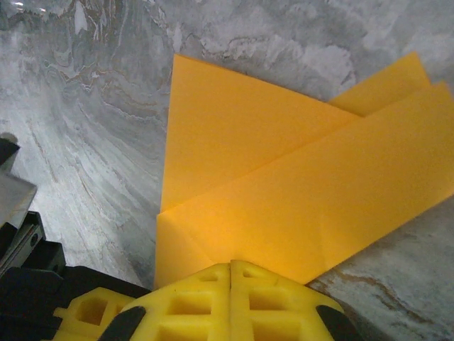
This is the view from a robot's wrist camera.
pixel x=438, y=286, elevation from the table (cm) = 0.0
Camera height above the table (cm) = 6.3
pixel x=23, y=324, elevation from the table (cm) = 5.6
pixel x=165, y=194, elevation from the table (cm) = 0.0
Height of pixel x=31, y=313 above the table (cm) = 5.4
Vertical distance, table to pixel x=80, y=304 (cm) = 3.9
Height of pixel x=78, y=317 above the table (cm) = 4.0
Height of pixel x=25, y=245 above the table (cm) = 4.8
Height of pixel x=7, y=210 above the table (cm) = 5.7
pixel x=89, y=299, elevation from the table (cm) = 3.5
